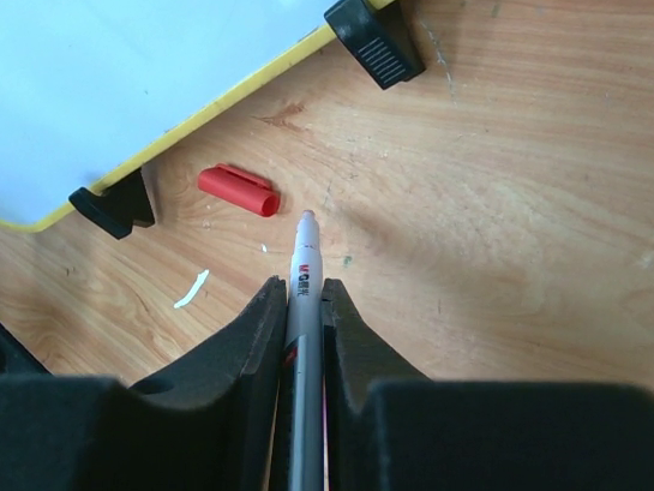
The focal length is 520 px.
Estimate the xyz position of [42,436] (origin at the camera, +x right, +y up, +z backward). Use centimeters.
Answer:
(-1.8, -1.2, -3.2)

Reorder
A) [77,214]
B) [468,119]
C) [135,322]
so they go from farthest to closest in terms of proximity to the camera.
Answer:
1. [77,214]
2. [135,322]
3. [468,119]

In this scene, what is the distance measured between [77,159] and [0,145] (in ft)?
0.125

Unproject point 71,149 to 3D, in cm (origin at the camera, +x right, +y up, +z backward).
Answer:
(-11.6, 4.4, -23.2)

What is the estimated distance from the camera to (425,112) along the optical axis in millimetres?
175

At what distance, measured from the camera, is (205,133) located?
24.5 centimetres

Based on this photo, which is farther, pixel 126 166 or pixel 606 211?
pixel 126 166

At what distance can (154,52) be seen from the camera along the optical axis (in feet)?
0.596

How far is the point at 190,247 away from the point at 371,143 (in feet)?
0.372

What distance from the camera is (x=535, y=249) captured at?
6.14 inches

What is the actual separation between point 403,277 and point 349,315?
72 millimetres

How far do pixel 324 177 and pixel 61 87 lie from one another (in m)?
0.111

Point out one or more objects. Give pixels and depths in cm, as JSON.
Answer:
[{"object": "little red cylindrical cap", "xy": [238, 190], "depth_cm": 22.0}, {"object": "slim white marker", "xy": [306, 256], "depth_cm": 15.9}]

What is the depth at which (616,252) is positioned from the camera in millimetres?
143

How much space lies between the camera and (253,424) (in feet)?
0.266

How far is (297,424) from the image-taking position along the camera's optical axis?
0.332 ft

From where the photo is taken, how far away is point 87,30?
17.9cm

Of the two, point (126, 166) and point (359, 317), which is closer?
point (359, 317)
